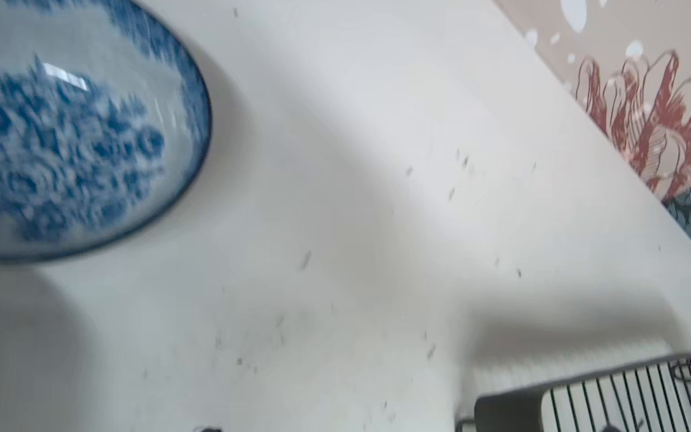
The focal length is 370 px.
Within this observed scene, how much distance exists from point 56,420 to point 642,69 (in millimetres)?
574

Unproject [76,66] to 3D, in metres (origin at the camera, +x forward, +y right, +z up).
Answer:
(0.205, -0.125, 0.066)

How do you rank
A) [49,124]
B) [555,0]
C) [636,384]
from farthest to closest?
[555,0], [636,384], [49,124]

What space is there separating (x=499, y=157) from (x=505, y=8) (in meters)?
0.24

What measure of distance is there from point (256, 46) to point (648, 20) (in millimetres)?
418

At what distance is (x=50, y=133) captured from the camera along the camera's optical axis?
0.20 meters

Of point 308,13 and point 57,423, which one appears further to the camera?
point 308,13

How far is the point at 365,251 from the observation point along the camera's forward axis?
9.76 inches

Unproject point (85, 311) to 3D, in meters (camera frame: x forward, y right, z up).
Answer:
(0.188, -0.113, -0.040)

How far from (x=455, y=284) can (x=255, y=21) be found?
224mm

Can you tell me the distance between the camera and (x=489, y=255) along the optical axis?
28.6cm

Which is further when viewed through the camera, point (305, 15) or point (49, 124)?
point (305, 15)

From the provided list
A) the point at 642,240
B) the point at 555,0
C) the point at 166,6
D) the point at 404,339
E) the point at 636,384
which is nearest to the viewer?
the point at 404,339

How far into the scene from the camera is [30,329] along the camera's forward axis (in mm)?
180

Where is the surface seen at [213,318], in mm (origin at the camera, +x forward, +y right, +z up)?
(204, -65, -49)

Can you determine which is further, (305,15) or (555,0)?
(555,0)

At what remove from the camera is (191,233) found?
21.5 centimetres

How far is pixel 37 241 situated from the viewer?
17.5 centimetres

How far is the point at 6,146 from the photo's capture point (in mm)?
190

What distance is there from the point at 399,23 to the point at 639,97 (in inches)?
12.78

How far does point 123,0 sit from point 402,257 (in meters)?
0.19

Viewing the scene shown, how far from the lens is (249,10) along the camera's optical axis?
282mm

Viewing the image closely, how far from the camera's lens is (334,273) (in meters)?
0.23
